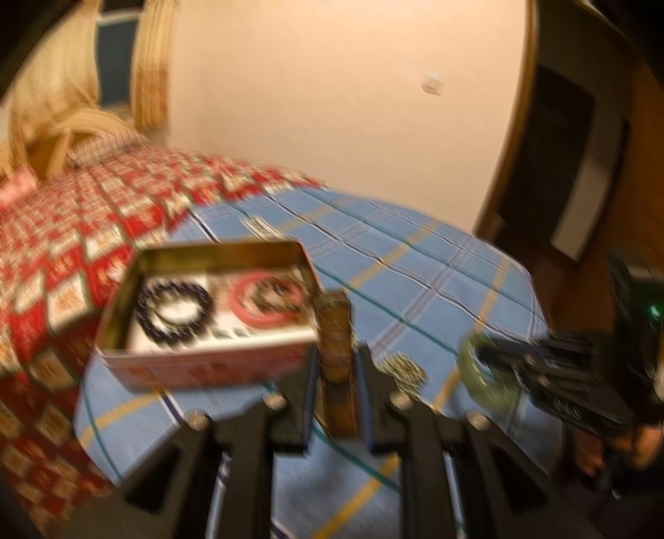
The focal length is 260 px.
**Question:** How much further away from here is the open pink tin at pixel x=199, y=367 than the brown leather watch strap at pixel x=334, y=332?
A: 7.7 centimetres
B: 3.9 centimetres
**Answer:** B

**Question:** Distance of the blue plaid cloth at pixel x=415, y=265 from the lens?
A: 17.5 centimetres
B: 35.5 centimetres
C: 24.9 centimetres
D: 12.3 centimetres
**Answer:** B

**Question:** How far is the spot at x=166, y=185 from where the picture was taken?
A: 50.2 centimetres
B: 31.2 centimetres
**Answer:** A

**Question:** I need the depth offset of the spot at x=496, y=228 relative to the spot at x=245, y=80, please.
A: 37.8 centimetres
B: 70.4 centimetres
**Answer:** A

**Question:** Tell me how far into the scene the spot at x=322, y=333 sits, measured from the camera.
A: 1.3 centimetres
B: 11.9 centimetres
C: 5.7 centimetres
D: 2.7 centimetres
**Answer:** B

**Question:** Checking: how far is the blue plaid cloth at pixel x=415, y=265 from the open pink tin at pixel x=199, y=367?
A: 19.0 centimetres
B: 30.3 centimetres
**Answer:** B

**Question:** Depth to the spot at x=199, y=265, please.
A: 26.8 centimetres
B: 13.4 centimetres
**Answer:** A

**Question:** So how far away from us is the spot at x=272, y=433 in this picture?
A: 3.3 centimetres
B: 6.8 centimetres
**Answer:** B

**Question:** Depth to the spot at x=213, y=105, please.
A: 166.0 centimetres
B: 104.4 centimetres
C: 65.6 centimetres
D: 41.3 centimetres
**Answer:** A

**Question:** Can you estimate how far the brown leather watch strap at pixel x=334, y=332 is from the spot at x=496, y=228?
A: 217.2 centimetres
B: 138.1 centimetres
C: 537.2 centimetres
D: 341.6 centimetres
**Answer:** A

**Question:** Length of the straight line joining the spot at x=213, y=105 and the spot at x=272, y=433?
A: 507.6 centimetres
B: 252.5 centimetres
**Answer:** B

